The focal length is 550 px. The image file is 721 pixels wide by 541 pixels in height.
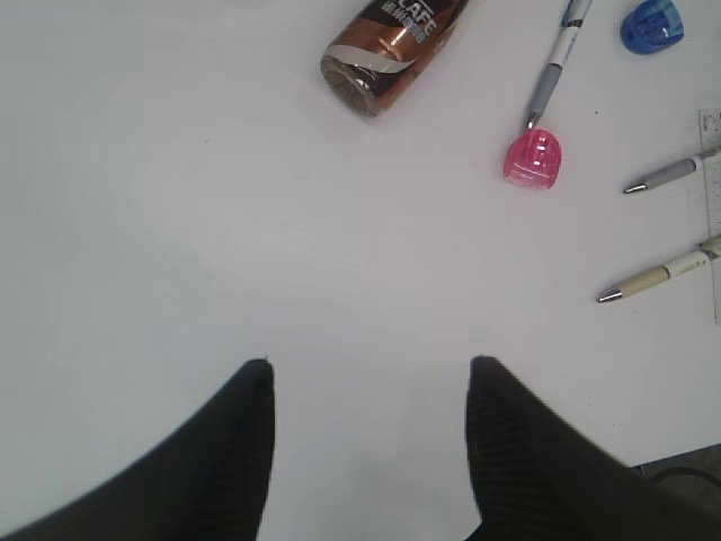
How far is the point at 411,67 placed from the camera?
370 mm

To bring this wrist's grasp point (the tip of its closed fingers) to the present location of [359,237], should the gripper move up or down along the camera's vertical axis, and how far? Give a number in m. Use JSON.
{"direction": "up", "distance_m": 0.043}

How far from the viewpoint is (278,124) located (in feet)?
1.341

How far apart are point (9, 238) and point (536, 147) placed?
38.1 cm

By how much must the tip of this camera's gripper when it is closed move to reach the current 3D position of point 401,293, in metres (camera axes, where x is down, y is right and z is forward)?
(-0.001, 0.028, 0.287)

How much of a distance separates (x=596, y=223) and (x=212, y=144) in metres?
0.291

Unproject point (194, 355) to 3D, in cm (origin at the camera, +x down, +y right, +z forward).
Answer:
(7.4, -11.9, 39.8)

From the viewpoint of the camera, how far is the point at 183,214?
40.2 cm

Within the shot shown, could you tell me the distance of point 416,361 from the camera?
1.330ft

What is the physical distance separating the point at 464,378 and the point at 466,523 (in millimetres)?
103

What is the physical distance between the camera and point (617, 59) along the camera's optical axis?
1.395 feet

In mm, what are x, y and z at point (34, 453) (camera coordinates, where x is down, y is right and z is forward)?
(141, -228, 390)

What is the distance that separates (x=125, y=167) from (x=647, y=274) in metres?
0.388

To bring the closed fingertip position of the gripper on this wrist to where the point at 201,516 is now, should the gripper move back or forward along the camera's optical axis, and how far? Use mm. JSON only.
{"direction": "back", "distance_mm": 49}

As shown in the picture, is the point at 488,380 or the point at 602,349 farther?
the point at 602,349

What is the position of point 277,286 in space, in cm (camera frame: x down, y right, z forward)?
(2.5, -6.1, 40.3)

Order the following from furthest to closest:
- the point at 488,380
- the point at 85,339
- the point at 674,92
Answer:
the point at 674,92 → the point at 85,339 → the point at 488,380

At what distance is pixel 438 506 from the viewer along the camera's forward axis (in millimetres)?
402

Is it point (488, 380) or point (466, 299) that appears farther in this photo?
point (466, 299)

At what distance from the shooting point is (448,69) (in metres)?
0.418

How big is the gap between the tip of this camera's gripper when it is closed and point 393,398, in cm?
29.4

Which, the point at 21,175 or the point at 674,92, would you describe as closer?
the point at 21,175

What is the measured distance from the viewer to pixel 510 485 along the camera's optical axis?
91 mm

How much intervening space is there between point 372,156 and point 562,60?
157 millimetres

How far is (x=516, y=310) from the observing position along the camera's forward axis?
41.1cm

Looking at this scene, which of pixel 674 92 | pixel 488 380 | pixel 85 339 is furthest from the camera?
pixel 674 92
